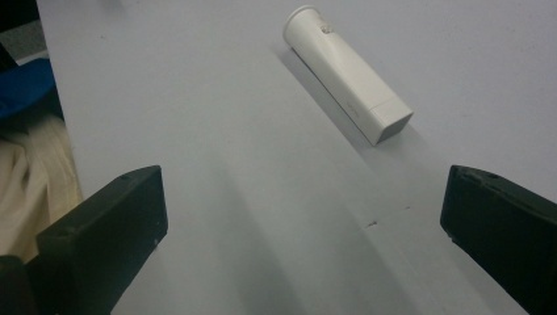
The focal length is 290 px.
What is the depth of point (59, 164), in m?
0.223
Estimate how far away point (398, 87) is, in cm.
16.7
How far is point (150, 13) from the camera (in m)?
0.216
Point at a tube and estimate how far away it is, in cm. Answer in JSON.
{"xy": [346, 74], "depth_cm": 14.6}
